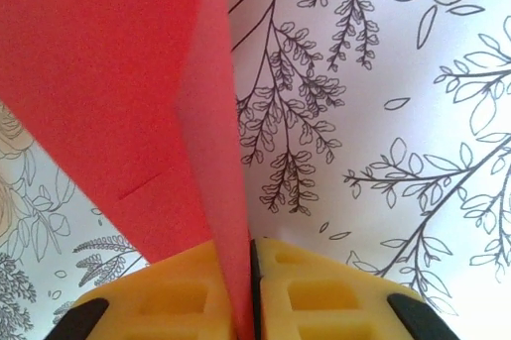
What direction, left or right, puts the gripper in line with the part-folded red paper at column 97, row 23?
Left
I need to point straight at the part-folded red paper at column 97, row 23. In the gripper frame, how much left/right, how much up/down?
0.04 meters left and 0.05 meters up
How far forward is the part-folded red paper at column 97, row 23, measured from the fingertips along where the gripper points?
About 0.03 meters
